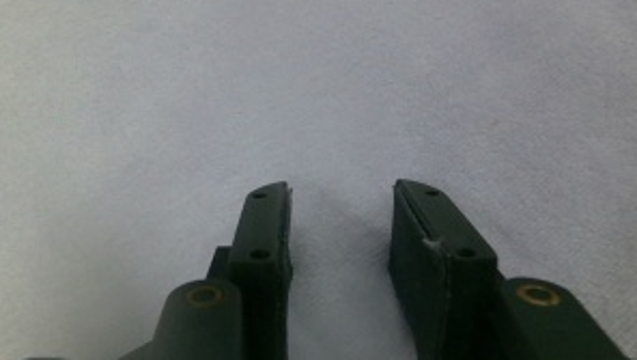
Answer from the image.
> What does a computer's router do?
It passes data between networks, such as a home network and the internet.
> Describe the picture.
Two dark gripper fingers reach over a plain, pale surface with nothing between them.
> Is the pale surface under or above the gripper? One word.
Under
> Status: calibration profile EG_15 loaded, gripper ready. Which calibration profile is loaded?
EG_15
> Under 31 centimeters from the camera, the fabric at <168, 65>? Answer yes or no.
yes
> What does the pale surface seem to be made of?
Soft, woven-looking fabric
